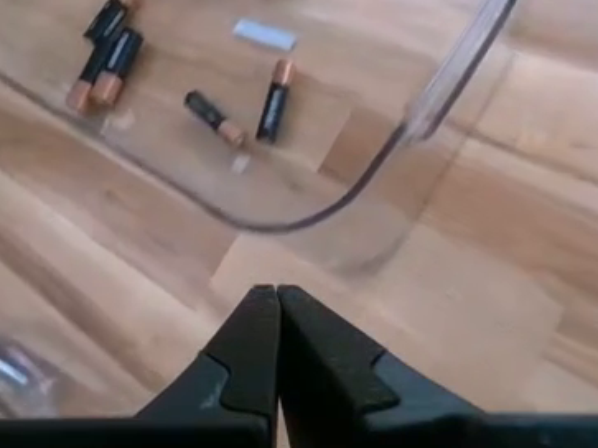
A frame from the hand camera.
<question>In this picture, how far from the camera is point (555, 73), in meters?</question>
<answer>0.248 meters</answer>
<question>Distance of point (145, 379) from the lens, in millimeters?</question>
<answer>257 millimeters</answer>
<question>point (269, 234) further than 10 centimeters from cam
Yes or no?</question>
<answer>yes</answer>
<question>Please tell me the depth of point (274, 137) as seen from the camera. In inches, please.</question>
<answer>10.7 inches</answer>
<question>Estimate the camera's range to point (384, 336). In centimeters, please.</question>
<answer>23.3 centimeters</answer>
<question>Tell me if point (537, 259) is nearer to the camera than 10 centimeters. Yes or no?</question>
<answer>no</answer>
